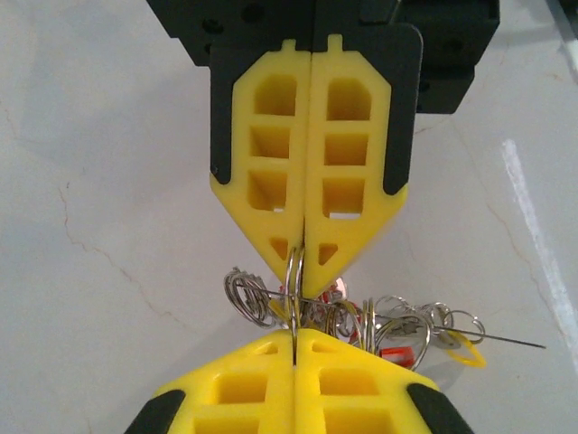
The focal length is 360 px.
<question>Relative to the red tag near [397, 353], does the gripper go away from or toward it when sliding slightly left in the camera's view?
[A] toward [B] away from</question>
<answer>[B] away from</answer>
<question>To get the keys near [388, 330] more centred, should the arm rotate the camera a bit left?
[A] no [B] yes</question>
<answer>[A] no</answer>
